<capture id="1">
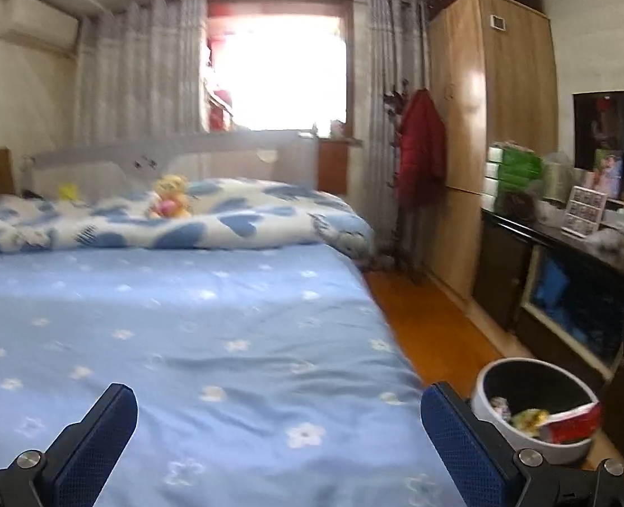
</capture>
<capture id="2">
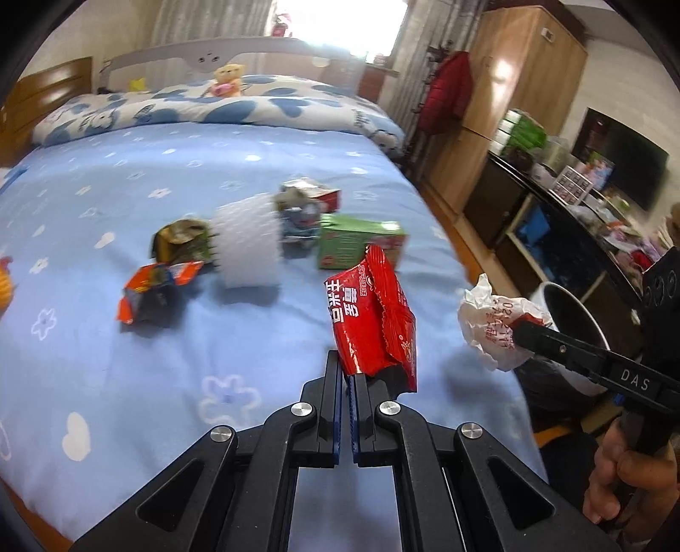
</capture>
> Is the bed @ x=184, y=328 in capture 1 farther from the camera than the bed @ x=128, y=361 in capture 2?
yes
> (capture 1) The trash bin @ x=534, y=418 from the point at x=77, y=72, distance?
303 centimetres
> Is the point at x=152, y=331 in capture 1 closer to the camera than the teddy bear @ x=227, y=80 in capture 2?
yes
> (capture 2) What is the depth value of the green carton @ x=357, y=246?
25 centimetres
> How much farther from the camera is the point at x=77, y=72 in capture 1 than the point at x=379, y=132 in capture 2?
104 centimetres
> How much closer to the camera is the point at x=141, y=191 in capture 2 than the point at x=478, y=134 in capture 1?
129 centimetres
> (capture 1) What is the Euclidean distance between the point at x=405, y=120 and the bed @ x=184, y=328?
191 centimetres
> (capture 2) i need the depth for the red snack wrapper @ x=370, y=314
12 centimetres
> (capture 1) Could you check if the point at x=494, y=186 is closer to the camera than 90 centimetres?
no
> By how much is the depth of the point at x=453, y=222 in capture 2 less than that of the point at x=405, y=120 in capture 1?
35 centimetres
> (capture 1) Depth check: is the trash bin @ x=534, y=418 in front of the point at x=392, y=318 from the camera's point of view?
yes
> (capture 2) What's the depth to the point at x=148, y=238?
27 centimetres
